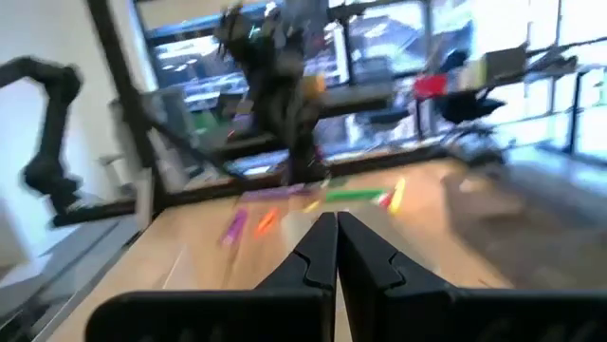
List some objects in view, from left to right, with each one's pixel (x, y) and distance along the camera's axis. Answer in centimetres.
1. purple marker: [233, 232], 59.2 cm
2. orange marker: [269, 218], 62.7 cm
3. green marker: [346, 195], 66.5 cm
4. yellow marker: [395, 204], 58.5 cm
5. red bag: [424, 86], 272.4 cm
6. black office chair: [464, 109], 276.8 cm

